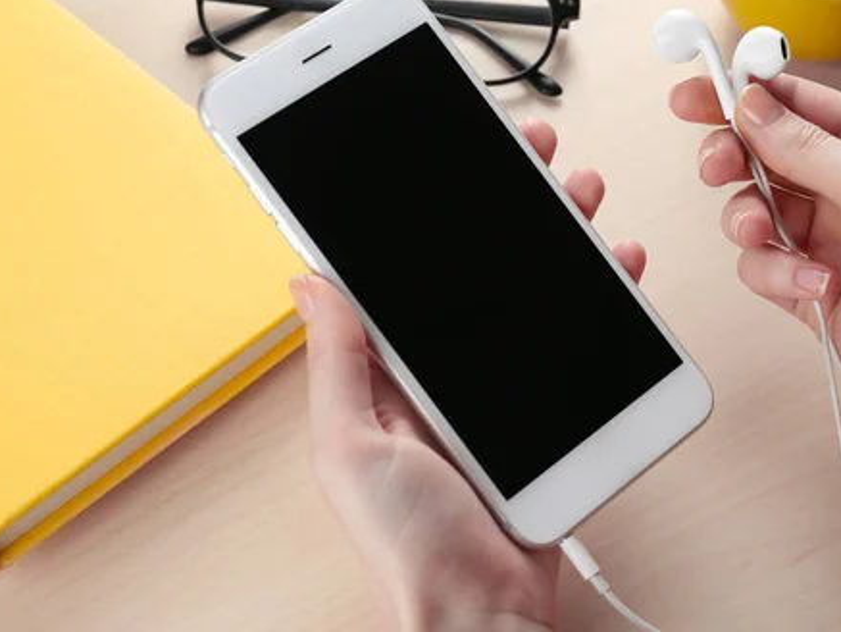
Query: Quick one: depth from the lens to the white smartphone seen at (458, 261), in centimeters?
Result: Close to 46.4 cm.
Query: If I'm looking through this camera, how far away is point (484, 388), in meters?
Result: The camera is 0.455 m from point (484, 388).
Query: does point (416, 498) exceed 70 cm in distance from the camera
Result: No.
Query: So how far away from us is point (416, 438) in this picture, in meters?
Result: About 0.455 m.
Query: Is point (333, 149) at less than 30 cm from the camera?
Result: No.
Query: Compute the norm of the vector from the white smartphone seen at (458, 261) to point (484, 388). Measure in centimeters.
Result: Best guess: 3.6 cm.
